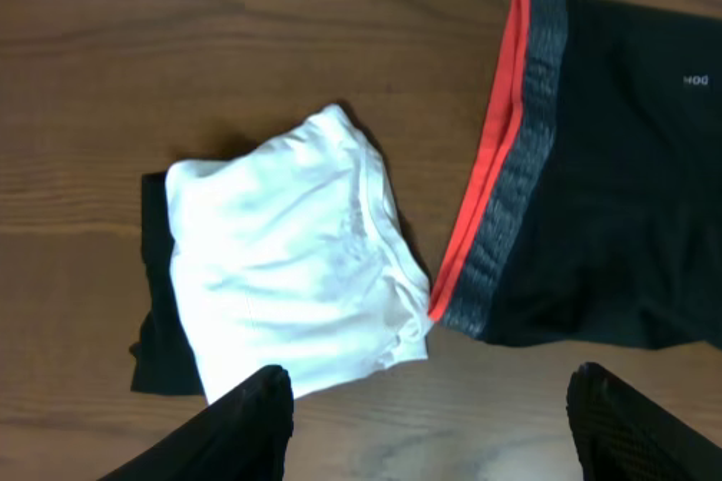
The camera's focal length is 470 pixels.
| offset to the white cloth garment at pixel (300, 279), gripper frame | left: 4.3 inches; down: 5.4 inches; forward: 9.9 inches |
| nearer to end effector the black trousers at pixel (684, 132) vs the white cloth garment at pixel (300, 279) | white cloth garment |
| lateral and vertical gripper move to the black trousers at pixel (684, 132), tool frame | right: 9.4 inches; down: 1.7 inches |
